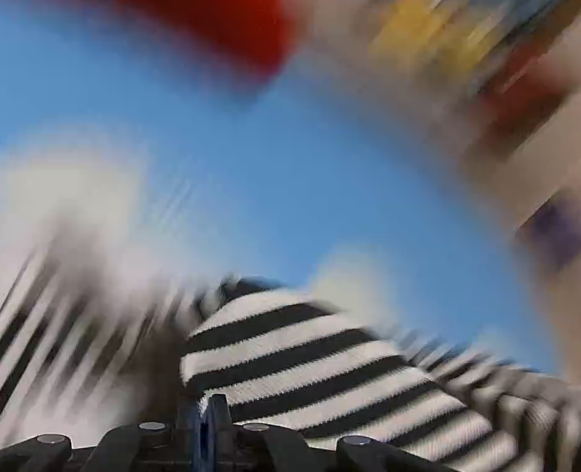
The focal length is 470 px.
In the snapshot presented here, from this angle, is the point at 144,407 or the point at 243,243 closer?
the point at 144,407

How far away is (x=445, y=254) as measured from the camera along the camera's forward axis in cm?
75.0

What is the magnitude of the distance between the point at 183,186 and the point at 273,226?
103 millimetres

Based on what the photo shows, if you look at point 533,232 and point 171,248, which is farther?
point 533,232

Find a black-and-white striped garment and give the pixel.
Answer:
(318, 368)

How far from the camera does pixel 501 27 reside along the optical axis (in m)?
1.623

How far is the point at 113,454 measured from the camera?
7.9 centimetres

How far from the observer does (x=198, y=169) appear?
0.467 meters

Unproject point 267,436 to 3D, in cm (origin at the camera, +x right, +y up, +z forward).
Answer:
(-0.4, -4.5, 9.8)

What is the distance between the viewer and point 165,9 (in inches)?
23.59

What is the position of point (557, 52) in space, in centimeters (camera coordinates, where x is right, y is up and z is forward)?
(98.0, 67.3, 138.1)

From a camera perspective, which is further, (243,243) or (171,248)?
(243,243)

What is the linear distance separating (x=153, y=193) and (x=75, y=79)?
173mm

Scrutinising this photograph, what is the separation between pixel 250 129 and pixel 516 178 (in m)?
1.255

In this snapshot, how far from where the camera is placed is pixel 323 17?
1.167 metres

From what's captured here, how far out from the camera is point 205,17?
614 mm

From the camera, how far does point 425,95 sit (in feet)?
4.404

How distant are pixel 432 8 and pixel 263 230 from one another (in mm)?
1377
